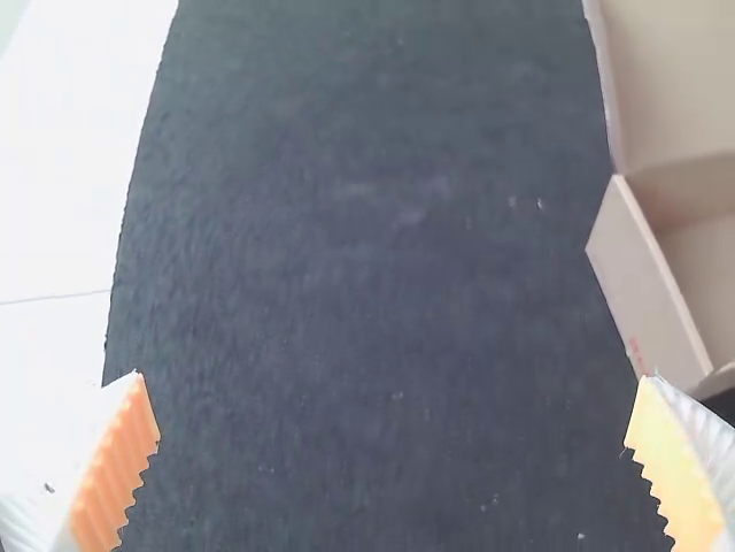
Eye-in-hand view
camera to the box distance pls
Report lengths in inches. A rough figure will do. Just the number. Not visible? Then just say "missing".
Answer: 12
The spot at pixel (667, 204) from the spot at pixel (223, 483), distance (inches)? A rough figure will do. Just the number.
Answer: 13
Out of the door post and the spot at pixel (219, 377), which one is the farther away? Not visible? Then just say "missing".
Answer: missing
